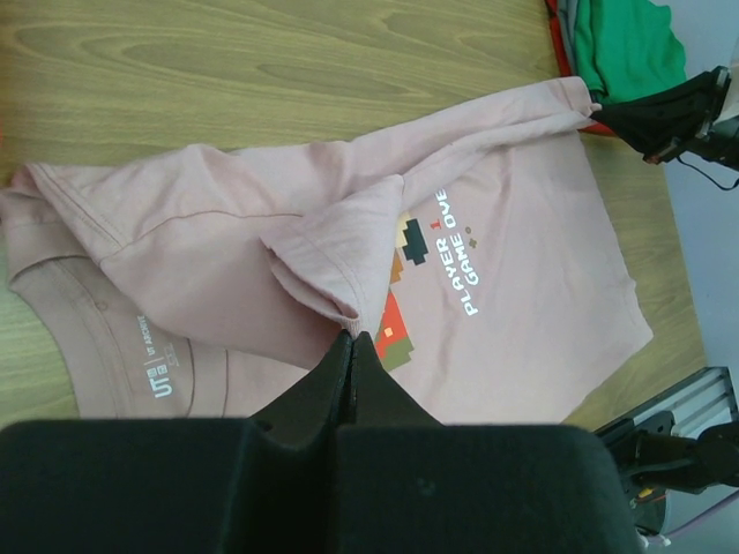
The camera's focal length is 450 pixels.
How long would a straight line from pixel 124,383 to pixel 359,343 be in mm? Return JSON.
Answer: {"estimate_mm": 208}
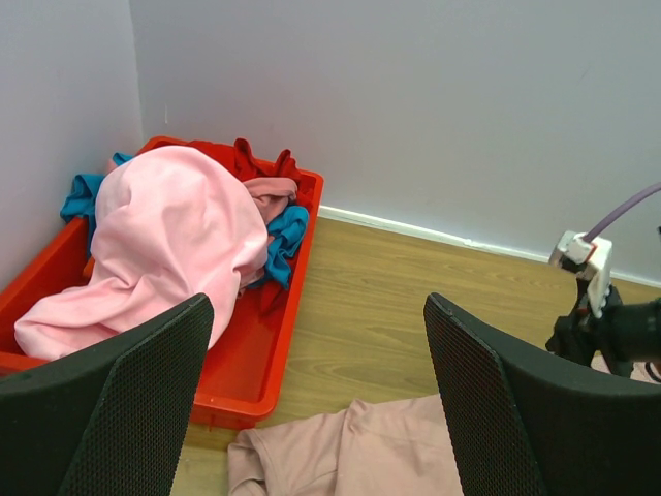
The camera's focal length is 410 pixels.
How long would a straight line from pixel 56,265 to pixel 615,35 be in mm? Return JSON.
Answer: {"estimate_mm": 775}
